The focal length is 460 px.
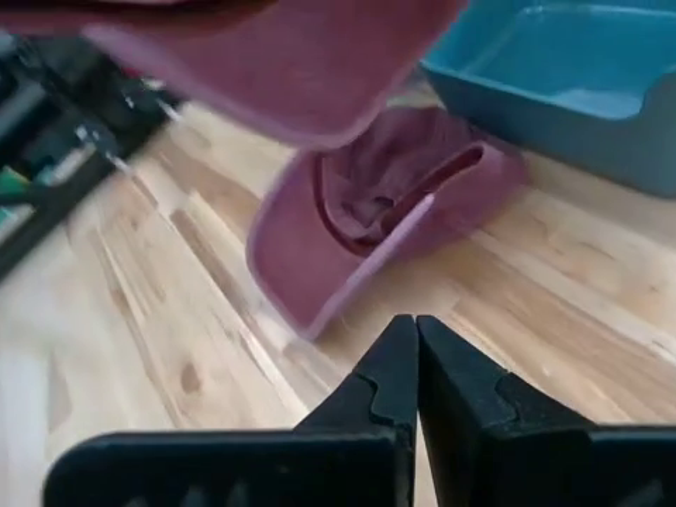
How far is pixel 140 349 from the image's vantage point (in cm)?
45.5

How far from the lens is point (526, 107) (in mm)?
274

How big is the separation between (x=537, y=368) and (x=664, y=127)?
0.464 feet

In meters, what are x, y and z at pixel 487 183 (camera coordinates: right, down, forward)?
(0.095, -0.044, 0.282)

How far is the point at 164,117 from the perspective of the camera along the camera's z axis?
718 millimetres

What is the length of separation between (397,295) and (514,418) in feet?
0.902

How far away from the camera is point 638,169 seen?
248 mm

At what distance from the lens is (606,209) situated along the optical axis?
0.924 feet

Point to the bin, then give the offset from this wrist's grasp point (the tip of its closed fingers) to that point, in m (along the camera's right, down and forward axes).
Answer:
[623, 99], offset (0.183, -0.129, 0.202)

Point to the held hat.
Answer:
[272, 58]

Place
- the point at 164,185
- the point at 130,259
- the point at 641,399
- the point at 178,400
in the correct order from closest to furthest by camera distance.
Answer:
the point at 641,399, the point at 178,400, the point at 130,259, the point at 164,185

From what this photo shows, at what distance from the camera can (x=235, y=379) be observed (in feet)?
1.216

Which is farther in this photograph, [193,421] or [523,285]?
[193,421]

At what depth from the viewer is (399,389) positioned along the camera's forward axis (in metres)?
0.068

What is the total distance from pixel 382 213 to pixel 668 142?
204mm

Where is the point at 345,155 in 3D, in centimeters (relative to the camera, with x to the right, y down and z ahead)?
(0.8, -8.3, 39.2)

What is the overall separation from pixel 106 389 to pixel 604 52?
1.711 feet

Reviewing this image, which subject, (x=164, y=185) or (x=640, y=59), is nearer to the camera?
(x=640, y=59)

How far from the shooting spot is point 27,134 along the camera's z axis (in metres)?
0.997
